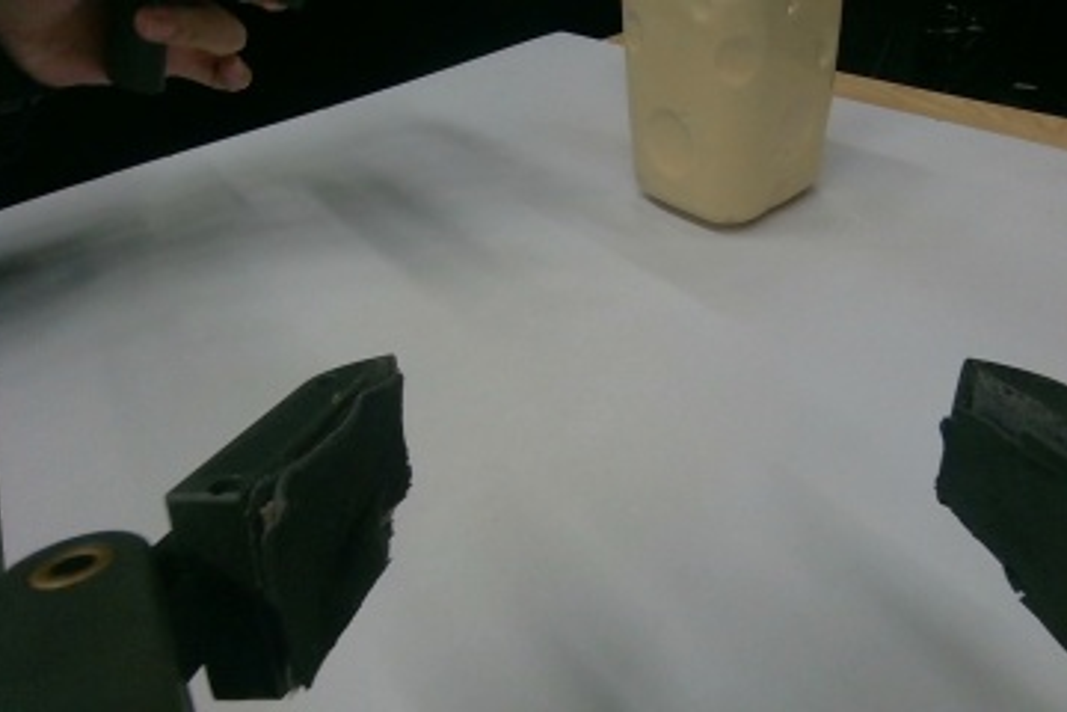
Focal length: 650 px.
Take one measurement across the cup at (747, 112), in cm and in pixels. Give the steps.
Real size ≈ 9.7 cm
Edges: (629, 112), (828, 112)
Size in pixels = 828 - 629 = 199 px
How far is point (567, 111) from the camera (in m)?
0.476
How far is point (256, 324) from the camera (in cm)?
30.5
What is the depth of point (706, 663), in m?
0.167
